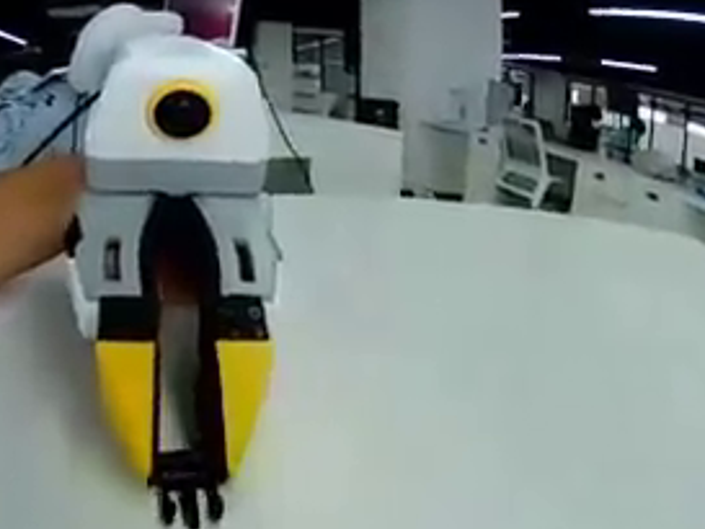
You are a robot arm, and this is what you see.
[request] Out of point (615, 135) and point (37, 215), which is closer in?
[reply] point (37, 215)
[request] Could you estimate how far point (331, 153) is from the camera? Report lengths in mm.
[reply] 2169
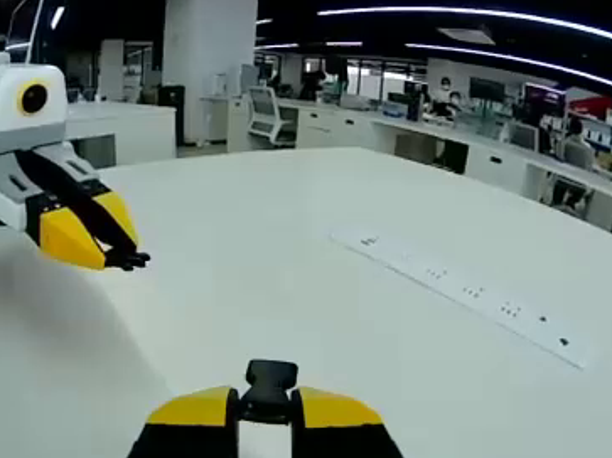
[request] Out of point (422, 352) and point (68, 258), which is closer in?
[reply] point (68, 258)
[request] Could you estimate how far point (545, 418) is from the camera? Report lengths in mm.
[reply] 167
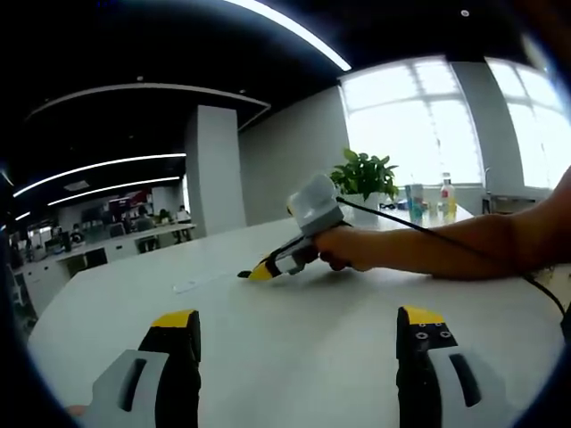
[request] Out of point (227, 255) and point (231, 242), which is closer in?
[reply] point (227, 255)
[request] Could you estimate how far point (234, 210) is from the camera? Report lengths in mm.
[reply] 2703
